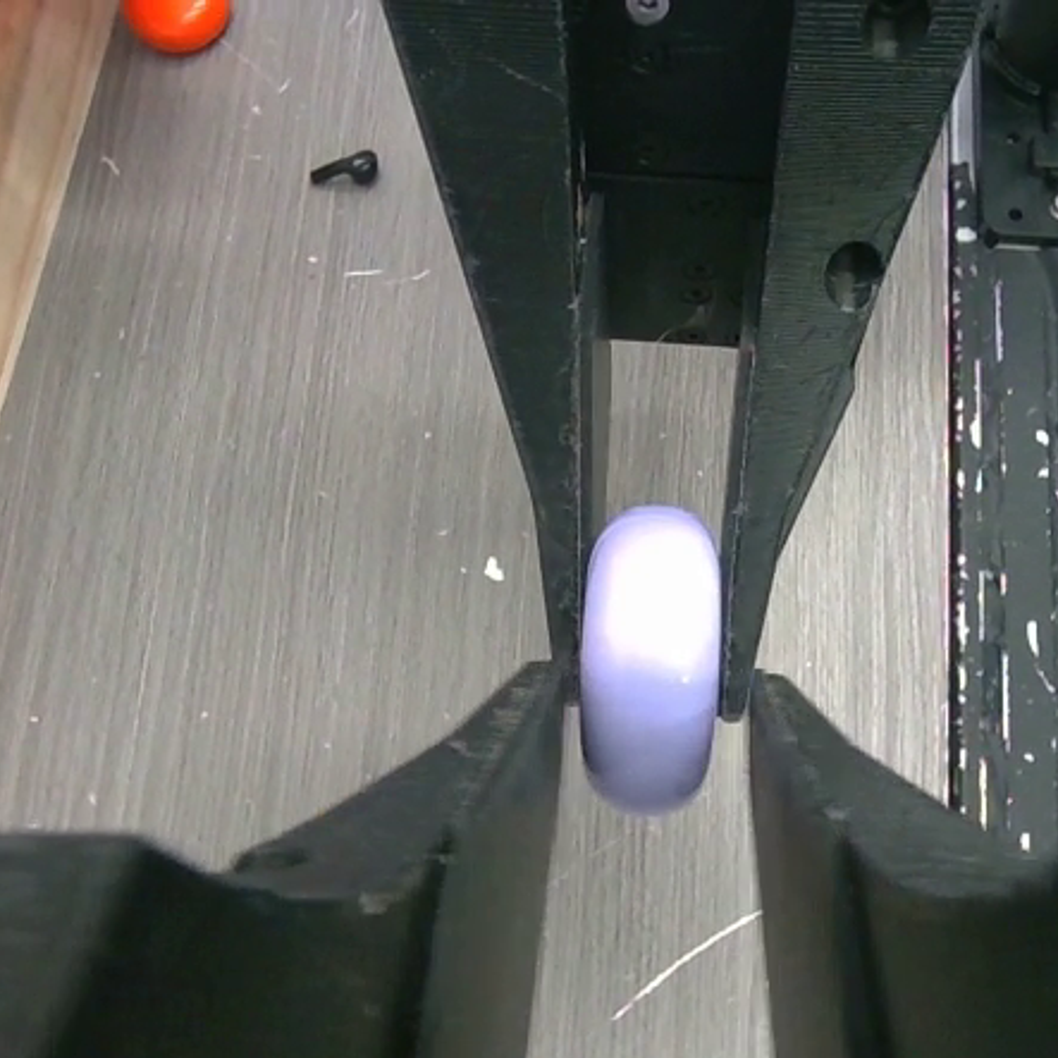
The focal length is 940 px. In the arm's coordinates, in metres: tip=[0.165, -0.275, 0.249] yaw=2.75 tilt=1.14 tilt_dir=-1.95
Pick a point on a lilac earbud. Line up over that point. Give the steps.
Lilac earbud: pixel (650, 646)
Going straight down, the gripper lands at: (649, 683)
Gap right in the image ≈ 0.001 m
Gap up in the image ≈ 0.002 m
Image right, in the arm's axes = (cos(yaw), sin(yaw)) = (cos(2.75), sin(2.75)) = (-0.924, 0.382)
Image up, in the arm's axes = (-sin(yaw), cos(yaw)) = (-0.382, -0.924)
Move = gap right × image right + gap up × image up = 0.001 × (-0.924, 0.382) + 0.002 × (-0.382, -0.924) = (-0.002, -0.001) m
Goal = tip + move = (0.165, -0.275) + (-0.002, -0.001) = (0.163, -0.276) m
Length of the move = √((-0.002)² + (-0.001)²) = 0.002 m
Lined up already (within 0.02 m)? 0.002 < 0.02, so yes
